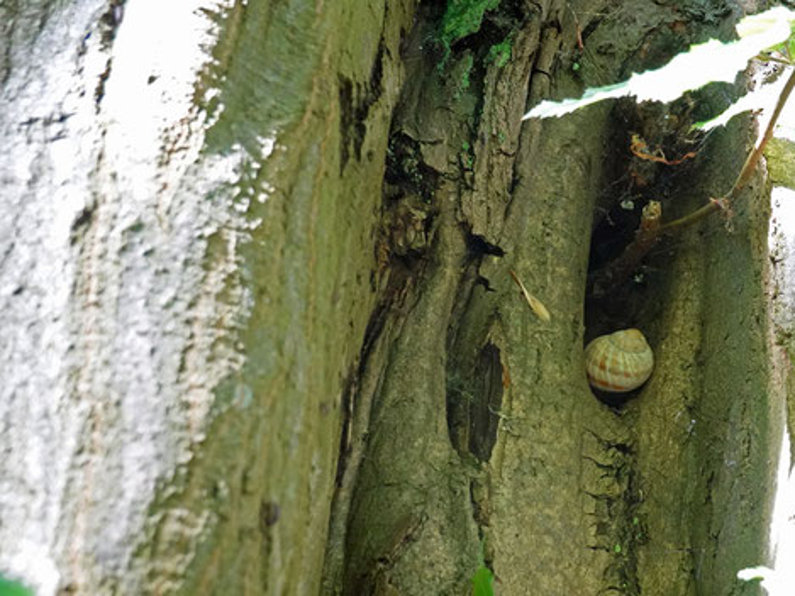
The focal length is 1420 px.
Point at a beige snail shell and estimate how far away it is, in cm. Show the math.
Pixel: (619, 361)
Edge pixels: (589, 378), (648, 344)
Span in the image = √((648 − 589)² + (378 − 344)²) = 68 px
Real span ≈ 4.0 cm
Distance from the camera = focal length × real span / span in the image = 1420 × 4.0 / 68 = 83.5 cm
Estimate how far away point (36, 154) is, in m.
0.593
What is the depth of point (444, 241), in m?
0.782
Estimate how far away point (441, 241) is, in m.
0.781
